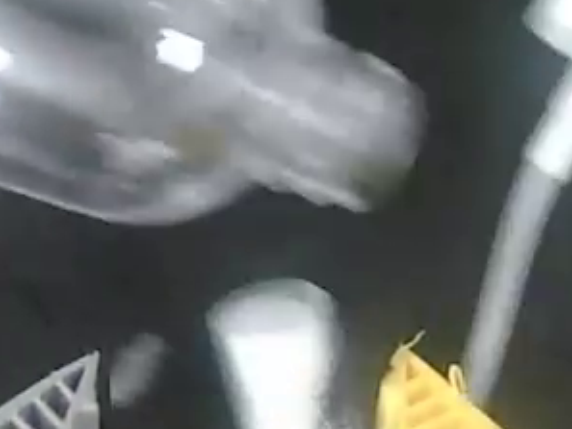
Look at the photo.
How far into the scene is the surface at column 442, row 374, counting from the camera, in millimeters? 153
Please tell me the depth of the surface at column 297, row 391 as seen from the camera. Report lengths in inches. 5.7
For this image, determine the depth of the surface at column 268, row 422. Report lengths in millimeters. 146
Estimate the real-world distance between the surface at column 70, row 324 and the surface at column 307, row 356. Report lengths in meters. 0.039
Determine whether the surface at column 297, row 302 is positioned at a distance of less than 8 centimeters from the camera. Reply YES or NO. NO
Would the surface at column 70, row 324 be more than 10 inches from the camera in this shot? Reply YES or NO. NO
